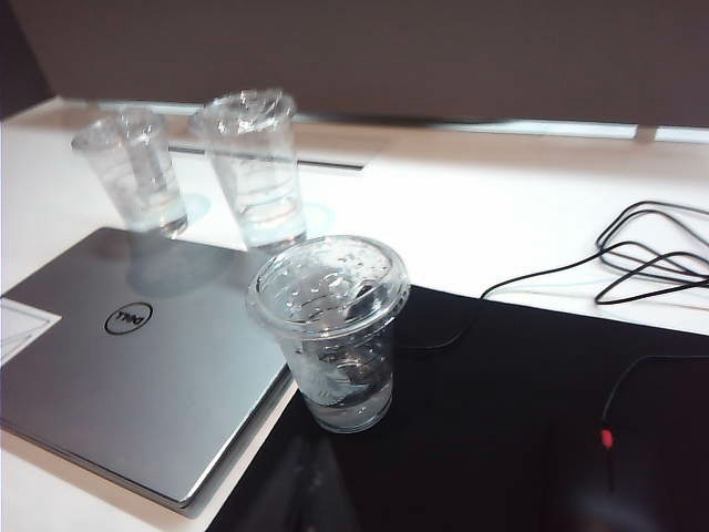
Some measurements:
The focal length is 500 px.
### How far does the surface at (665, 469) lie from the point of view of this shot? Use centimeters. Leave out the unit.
28.7

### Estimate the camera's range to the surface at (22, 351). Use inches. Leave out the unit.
16.5

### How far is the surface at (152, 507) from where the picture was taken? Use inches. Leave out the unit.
12.3

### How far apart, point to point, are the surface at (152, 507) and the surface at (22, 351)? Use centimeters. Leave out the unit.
20.1

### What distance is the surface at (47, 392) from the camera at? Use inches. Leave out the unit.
14.9

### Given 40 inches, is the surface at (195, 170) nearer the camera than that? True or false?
true

